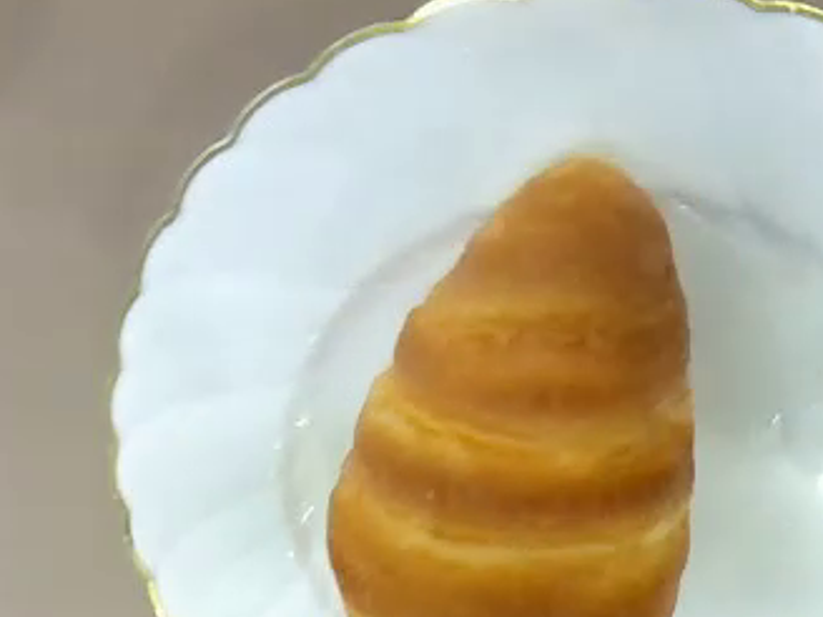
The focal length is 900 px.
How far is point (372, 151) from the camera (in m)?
0.154
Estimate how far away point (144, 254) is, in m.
0.173
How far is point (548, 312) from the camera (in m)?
0.143
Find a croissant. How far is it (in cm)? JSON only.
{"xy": [508, 527], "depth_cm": 14.8}
